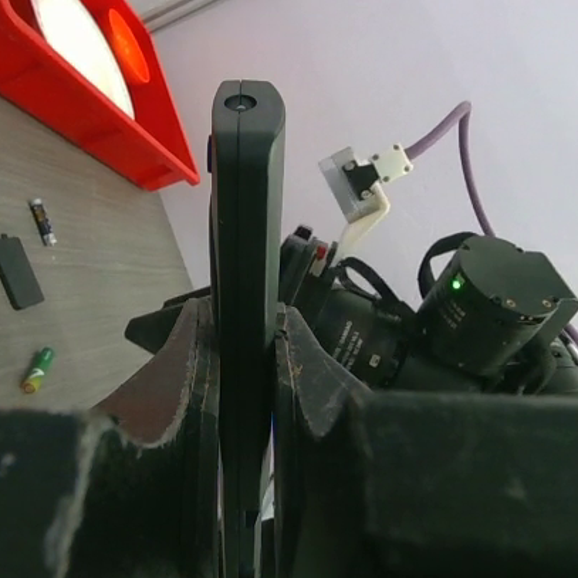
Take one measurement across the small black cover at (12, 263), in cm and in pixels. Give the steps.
Actual size: about 5.8 cm
Opposite edges: (0, 235), (30, 306)
Size in pixels = sqrt((30 - 0)^2 + (306 - 235)^2) = 77 px
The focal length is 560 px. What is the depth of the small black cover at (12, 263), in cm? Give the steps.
Depth = focal length * actual size / size in pixels = 560 * 5.8 / 77 = 42.2 cm
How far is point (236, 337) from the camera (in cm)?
10.8
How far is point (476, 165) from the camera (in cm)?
83.4
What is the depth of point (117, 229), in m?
0.660
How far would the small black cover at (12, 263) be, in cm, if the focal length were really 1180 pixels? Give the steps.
Depth = focal length * actual size / size in pixels = 1180 * 5.8 / 77 = 88.9 cm
